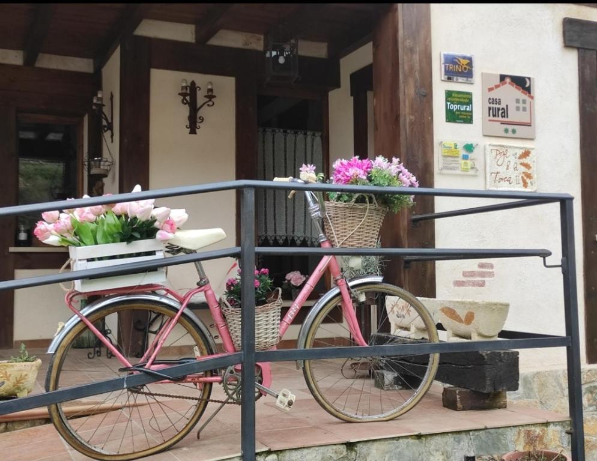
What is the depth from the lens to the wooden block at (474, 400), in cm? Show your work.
Opposite edges: (441, 397), (507, 404)
True size across the line of sight ≈ 32.9 cm
Size in pixels = √((507 − 441)² + (404 − 397)²) = 66 px
Focal length ≈ 660 px
Depth = focal length × true size / size in pixels = 660 × 32.9 / 66 = 329.0 cm
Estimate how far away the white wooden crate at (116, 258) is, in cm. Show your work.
Opposite edges: (70, 265), (165, 256)
True size across the line of sight ≈ 36.2 cm
Size in pixels = √((165 − 70)² + (265 − 256)²) = 95 px
Depth = focal length × true size / size in pixels = 660 × 36.2 / 95 = 251.5 cm
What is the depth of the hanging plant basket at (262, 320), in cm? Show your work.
Opposite edges: (276, 288), (275, 346)
True size across the line of sight ≈ 24.1 cm
Size in pixels = √((276 − 275)² + (346 − 288)²) = 58 px
Depth = focal length × true size / size in pixels = 660 × 24.1 / 58 = 274.2 cm
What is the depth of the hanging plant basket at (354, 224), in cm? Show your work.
Opposite edges: (324, 216), (384, 216)
True size across the line of sight ≈ 27.3 cm
Size in pixels = 384 − 324 = 60 px
Depth = focal length × true size / size in pixels = 660 × 27.3 / 60 = 300.3 cm
